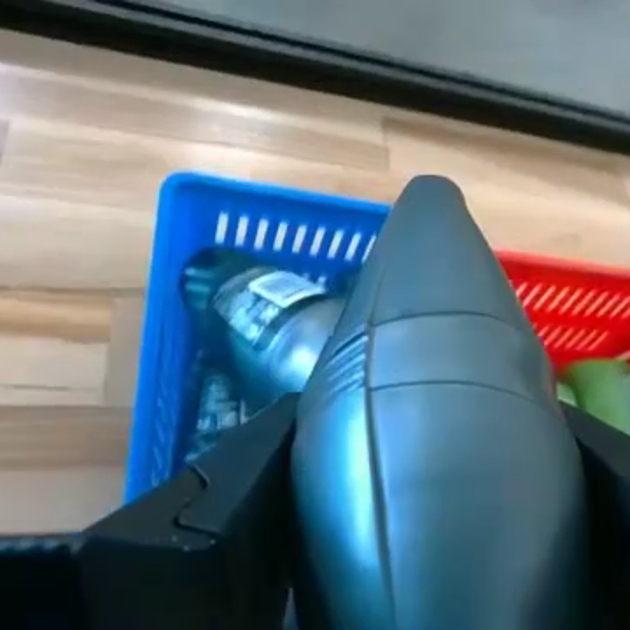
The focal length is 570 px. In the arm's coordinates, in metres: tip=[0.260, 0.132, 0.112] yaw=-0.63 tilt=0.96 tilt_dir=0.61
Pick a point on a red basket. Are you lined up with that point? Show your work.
Red basket: pixel (604, 312)
Going straight down, the gripper lands at: (419, 418)
Gap right in the picture ≈ 0.145 m
Gap up in the picture ≈ 0.101 m
Picture right, in the arm's axes = (cos(yaw), sin(yaw)) = (cos(-0.63), sin(-0.63)) = (0.808, -0.589)
Picture up, in the arm's axes = (-sin(yaw), cos(yaw)) = (0.589, 0.808)
Move = gap right × picture right + gap up × picture up = 0.145 × (0.808, -0.589) + 0.101 × (0.589, 0.808) = (0.177, -0.004) m
Goal = tip + move = (0.260, 0.132) + (0.177, -0.004) = (0.437, 0.128) m
Length of the move = √(0.177² + (-0.004)²) = 0.177 m
Lined up (within 0.02 m)? 0.177 ≥ 0.02, so no
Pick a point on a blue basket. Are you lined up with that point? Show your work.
Blue basket: pixel (310, 230)
Going straight down, the gripper lands at: (419, 418)
Gap right in the picture ≈ -0.002 m
Gap up in the picture ≈ 0.100 m
Picture right, in the arm's axes = (cos(yaw), sin(yaw)) = (cos(-0.63), sin(-0.63)) = (0.808, -0.589)
Picture up, in the arm's axes = (-sin(yaw), cos(yaw)) = (0.589, 0.808)
Move = gap right × picture right + gap up × picture up = -0.002 × (0.808, -0.589) + 0.100 × (0.589, 0.808) = (0.057, 0.082) m
Goal = tip + move = (0.260, 0.132) + (0.057, 0.082) = (0.317, 0.214) m
Length of the move = √(0.057² + 0.082²) = 0.100 m
Lined up (within 0.02 m)? 0.100 ≥ 0.02, so no
